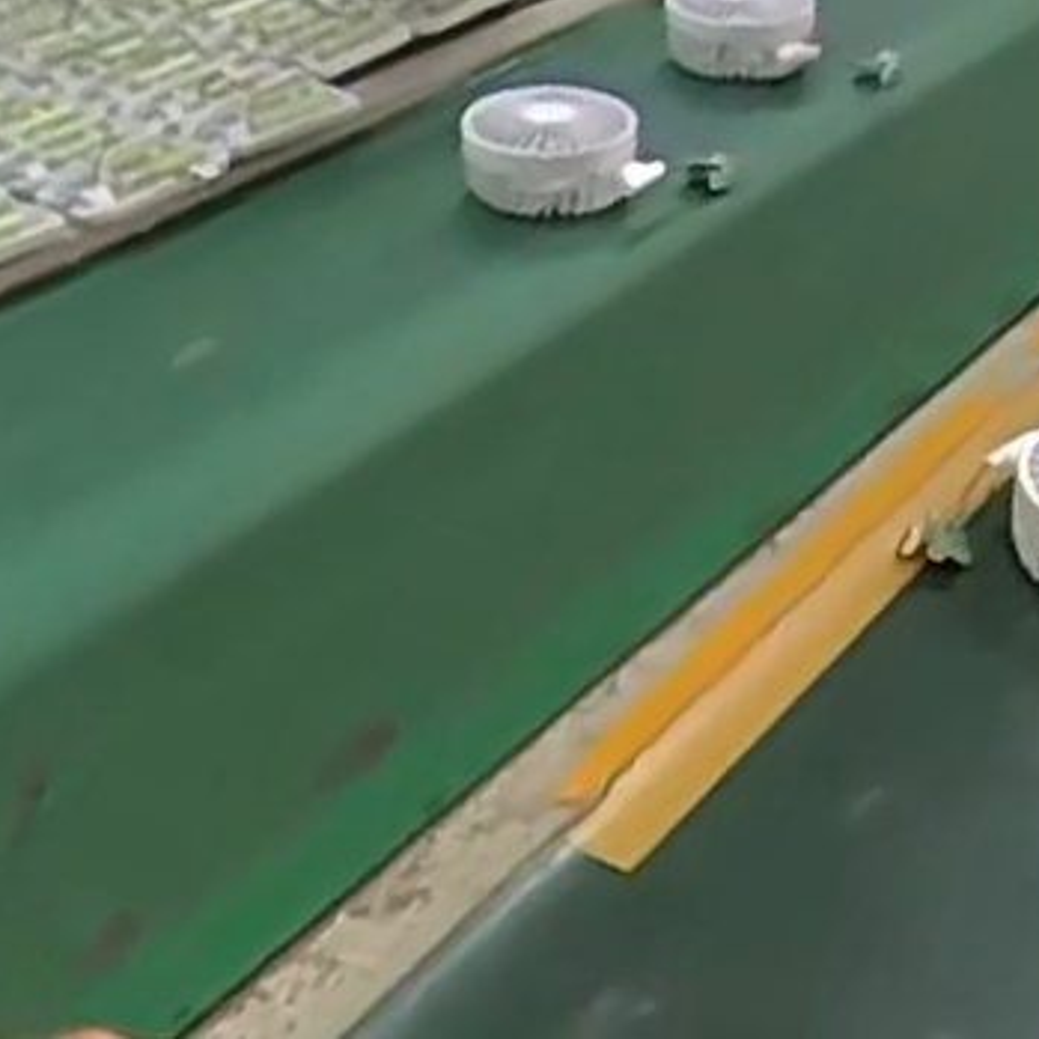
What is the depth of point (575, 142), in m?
1.010
